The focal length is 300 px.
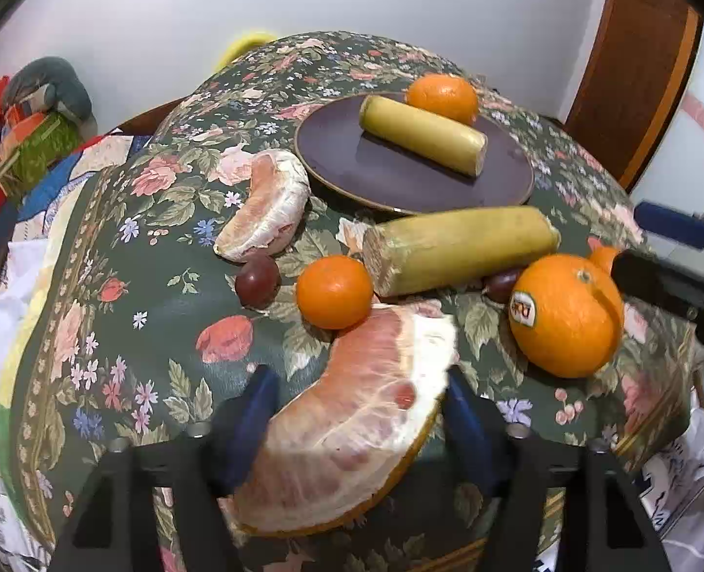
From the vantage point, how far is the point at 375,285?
5.61 inches

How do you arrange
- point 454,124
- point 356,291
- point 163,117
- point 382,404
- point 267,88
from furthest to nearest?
point 163,117 → point 267,88 → point 454,124 → point 356,291 → point 382,404

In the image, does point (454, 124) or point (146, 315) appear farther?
point (454, 124)

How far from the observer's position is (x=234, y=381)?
11.7 cm

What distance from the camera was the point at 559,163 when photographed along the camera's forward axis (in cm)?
25.7

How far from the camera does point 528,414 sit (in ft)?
0.347

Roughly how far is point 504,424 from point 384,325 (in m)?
0.065

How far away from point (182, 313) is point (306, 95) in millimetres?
370

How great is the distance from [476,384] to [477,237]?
6.8 centimetres

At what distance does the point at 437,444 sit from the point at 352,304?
6.6cm

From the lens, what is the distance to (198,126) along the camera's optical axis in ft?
0.871

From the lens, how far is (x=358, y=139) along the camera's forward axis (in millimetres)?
230

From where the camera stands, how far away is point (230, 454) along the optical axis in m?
0.065

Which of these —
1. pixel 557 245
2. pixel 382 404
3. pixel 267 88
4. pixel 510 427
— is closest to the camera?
pixel 510 427

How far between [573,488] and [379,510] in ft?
0.223

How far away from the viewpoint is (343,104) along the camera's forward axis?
252 millimetres

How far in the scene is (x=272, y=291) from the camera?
0.471 feet

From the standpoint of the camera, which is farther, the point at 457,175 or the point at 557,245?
the point at 457,175

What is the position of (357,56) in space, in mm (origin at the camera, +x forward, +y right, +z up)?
(452, 8, 440)

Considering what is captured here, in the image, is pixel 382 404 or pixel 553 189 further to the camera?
pixel 553 189

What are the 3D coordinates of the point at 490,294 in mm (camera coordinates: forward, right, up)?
(146, 73, -4)

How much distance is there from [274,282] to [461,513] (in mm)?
132

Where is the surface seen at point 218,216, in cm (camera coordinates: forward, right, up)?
(17.9, -8.7, 4.6)
